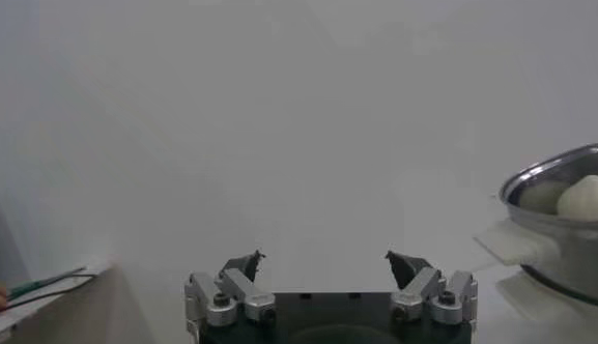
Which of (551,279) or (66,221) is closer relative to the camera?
(551,279)

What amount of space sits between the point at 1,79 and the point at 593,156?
3.236 ft

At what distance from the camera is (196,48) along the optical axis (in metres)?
0.644

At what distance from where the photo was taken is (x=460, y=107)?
63.6cm

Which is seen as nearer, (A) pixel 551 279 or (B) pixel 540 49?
(A) pixel 551 279

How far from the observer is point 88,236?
70.4 cm

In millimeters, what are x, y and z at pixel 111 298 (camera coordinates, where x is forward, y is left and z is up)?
(722, 399, -270)

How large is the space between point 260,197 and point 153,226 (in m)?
0.228

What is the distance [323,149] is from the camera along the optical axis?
65.9 cm

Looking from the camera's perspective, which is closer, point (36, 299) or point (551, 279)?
point (551, 279)

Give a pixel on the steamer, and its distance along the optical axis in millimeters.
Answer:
(584, 248), 265 millimeters

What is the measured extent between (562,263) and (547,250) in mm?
16

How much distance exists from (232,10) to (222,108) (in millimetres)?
177

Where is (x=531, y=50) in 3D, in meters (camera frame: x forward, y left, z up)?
(0.616, -0.426, 0.223)

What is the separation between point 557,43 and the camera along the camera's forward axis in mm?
612

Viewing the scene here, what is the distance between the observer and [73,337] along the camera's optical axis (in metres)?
0.739

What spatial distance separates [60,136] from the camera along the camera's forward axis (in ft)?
2.223

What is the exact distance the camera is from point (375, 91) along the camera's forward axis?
0.640 metres
